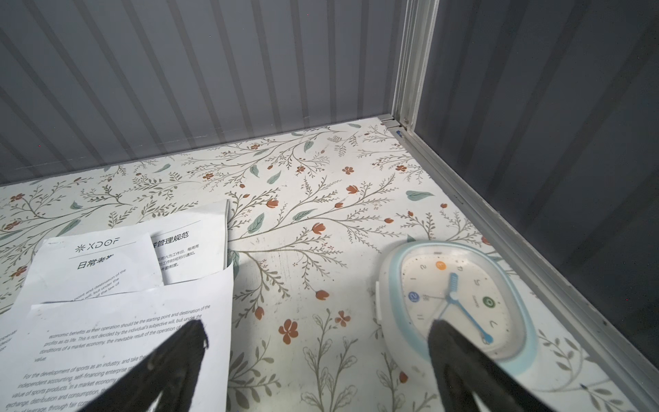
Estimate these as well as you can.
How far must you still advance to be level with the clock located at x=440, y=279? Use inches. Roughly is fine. about 3 inches
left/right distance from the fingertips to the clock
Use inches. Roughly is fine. 4 inches to the right
